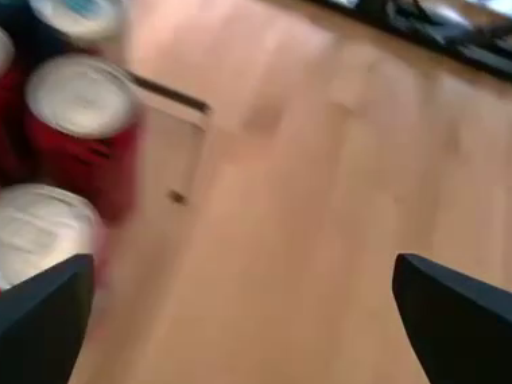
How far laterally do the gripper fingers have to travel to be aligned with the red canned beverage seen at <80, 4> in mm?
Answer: left by 80 millimetres
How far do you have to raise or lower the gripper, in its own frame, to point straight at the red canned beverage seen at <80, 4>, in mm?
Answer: up by 74 millimetres
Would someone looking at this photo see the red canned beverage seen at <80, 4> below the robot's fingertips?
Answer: no
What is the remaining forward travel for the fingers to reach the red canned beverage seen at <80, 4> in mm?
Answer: 179 millimetres
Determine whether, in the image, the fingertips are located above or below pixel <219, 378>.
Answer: above
